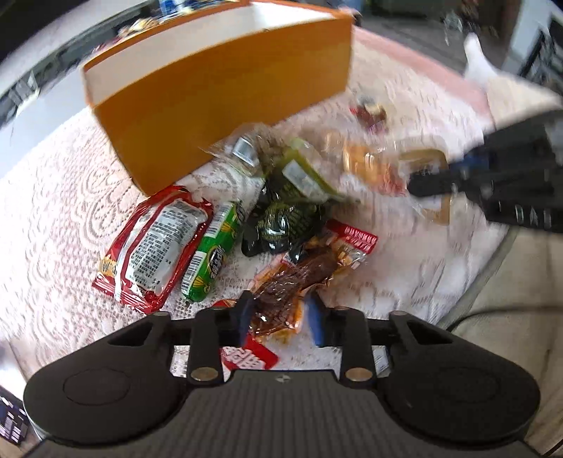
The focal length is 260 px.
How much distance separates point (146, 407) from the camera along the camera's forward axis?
4.3 cm

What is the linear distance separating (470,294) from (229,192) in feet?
0.796

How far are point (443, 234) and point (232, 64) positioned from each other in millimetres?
239

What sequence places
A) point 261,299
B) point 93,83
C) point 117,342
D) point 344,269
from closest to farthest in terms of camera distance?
point 117,342 → point 261,299 → point 344,269 → point 93,83

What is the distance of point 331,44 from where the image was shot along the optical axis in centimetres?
23.6

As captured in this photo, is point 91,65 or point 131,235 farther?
point 91,65

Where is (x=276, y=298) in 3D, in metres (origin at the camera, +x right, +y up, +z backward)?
(-0.004, -0.039, -0.160)

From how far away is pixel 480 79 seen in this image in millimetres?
386

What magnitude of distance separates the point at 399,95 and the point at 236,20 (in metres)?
0.286

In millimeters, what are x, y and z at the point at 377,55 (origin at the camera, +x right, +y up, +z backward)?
(180, 345, -394)

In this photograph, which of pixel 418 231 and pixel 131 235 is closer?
pixel 131 235

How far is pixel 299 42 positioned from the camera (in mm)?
210

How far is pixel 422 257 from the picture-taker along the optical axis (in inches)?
7.71

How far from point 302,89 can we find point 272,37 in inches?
3.29

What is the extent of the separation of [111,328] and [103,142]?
270 millimetres

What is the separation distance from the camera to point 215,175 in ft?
0.810

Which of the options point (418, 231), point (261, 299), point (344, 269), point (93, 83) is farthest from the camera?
point (93, 83)

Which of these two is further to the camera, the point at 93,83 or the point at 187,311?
the point at 93,83

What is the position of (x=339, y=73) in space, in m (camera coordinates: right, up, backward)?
(0.071, 0.204, -0.280)

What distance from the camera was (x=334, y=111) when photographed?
11.51 inches

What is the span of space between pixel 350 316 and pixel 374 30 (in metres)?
2.366

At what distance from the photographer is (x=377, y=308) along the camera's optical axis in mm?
177

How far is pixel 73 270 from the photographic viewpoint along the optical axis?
0.202 metres
